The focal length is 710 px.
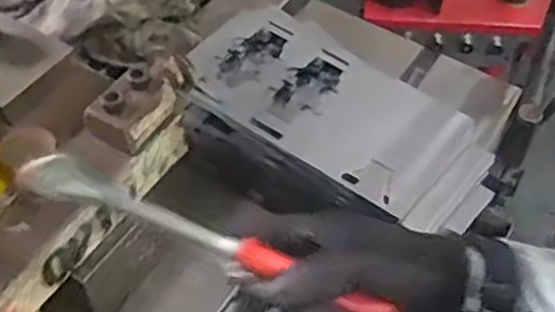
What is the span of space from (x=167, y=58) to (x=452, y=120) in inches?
10.56

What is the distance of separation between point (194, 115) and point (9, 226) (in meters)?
0.23

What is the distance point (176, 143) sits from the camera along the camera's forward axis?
2.053 feet

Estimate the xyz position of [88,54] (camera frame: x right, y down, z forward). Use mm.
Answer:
(-209, -113, 821)

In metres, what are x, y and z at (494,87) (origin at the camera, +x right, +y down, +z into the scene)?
(0.255, -0.081, 0.814)

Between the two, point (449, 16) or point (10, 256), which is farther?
point (449, 16)

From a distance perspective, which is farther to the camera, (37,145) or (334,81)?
(334,81)

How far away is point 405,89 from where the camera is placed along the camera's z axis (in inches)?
27.00

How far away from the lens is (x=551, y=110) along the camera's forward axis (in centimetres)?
87.9

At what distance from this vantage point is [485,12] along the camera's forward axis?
1250 millimetres

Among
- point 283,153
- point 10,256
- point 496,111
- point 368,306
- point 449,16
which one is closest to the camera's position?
point 368,306

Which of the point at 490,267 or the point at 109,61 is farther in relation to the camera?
the point at 109,61

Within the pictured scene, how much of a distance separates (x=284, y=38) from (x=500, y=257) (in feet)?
1.33

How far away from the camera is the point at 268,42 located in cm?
74.4

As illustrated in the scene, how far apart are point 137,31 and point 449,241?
1.721ft

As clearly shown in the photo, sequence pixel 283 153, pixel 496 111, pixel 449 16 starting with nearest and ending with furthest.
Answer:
pixel 283 153 → pixel 496 111 → pixel 449 16

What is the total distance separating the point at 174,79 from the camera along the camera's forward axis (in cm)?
60.7

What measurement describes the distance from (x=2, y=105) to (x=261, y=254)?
0.31m

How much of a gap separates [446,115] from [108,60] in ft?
1.28

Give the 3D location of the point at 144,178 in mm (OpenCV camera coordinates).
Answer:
(-106, 18, 591)

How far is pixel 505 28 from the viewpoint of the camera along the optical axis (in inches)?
49.33

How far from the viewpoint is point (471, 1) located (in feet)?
4.09

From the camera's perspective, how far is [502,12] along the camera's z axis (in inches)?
49.50
